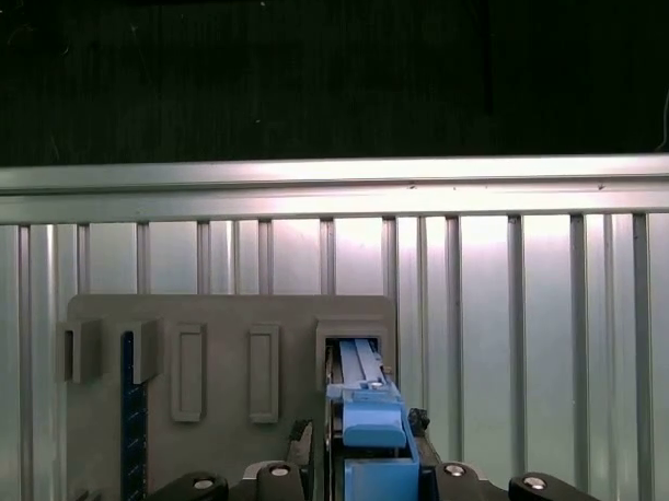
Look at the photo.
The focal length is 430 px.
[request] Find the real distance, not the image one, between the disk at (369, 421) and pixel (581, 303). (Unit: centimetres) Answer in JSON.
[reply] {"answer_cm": 21.0}
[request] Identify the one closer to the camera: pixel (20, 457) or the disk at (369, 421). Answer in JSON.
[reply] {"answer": "disk at (369, 421)"}
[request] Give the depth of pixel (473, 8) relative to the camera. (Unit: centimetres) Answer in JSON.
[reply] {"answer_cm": 107.2}
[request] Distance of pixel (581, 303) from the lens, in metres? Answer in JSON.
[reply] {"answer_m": 0.273}
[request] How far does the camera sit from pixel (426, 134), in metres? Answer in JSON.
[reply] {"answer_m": 1.063}
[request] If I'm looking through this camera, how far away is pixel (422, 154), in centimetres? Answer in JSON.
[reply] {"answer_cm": 106.2}
